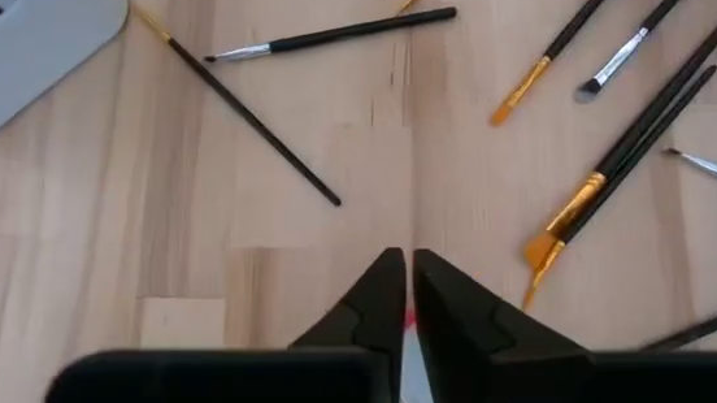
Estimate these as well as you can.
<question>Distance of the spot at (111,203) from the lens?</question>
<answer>8.8 inches</answer>
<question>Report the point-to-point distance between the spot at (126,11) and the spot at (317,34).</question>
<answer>4.4 inches</answer>
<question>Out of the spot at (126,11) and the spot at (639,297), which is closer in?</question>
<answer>the spot at (639,297)</answer>
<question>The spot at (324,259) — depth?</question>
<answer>8.4 inches</answer>
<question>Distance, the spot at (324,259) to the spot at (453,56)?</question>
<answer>5.1 inches</answer>
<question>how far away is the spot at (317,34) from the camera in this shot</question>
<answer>9.0 inches</answer>
